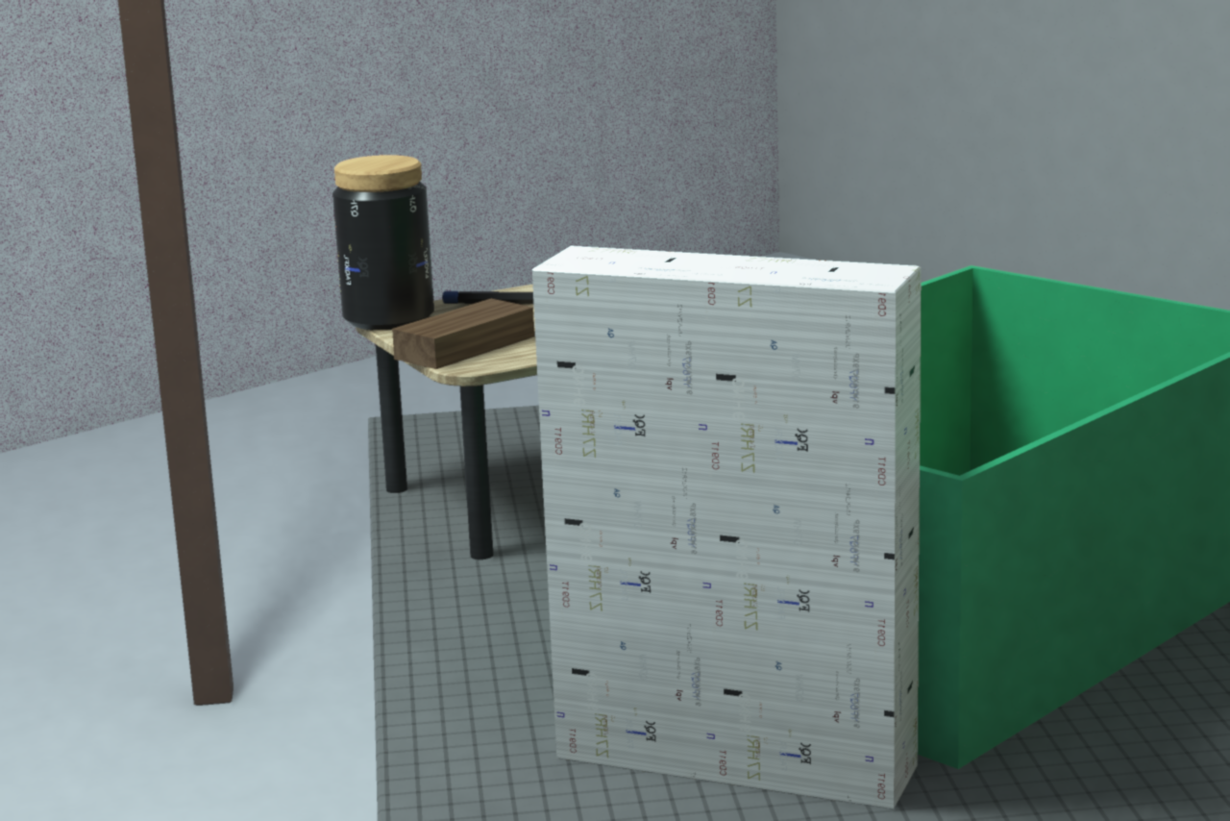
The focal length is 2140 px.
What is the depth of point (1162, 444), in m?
1.283
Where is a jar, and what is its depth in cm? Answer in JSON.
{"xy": [382, 241], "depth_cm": 154.2}
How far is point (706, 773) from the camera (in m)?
1.180
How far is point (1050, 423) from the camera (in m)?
1.542
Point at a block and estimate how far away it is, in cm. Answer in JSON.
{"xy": [463, 334], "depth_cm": 148.3}
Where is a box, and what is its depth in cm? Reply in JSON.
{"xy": [733, 516], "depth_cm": 112.6}
